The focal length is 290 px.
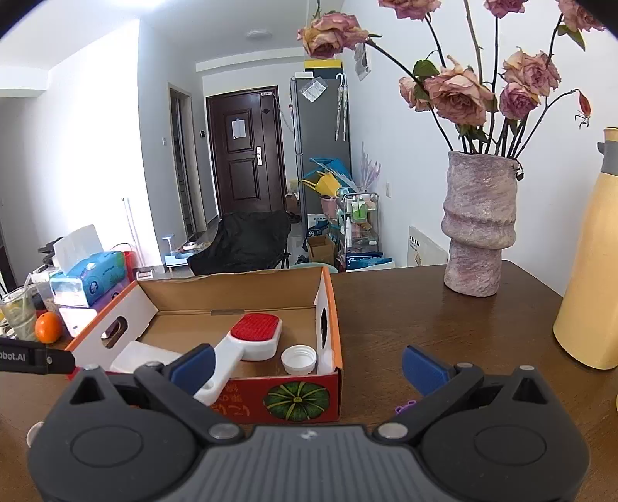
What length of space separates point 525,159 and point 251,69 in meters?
4.50

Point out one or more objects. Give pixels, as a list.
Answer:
- tall yellow flask (591, 278)

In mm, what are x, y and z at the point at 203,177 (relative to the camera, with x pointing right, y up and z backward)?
(-1621, 1542, -3970)

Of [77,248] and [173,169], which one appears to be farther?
[173,169]

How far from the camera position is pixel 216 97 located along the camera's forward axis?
374.3 cm

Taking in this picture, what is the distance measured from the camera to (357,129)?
2.27 metres

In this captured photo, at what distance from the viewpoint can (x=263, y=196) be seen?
450.3cm

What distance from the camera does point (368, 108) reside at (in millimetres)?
1838

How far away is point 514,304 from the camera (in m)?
0.40

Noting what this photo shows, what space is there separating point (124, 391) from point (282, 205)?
4.67 metres

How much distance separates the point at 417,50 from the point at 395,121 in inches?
20.00

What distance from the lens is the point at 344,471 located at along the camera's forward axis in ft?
0.14

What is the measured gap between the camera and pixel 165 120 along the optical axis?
257.2 cm

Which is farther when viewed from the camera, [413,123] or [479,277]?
[413,123]

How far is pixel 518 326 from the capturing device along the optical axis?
0.35 m

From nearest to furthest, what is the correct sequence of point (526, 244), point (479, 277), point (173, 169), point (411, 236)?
point (479, 277) → point (526, 244) → point (411, 236) → point (173, 169)

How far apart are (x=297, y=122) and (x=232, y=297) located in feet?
8.72

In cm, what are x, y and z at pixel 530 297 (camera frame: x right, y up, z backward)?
(40.7, -3.4, -41.5)
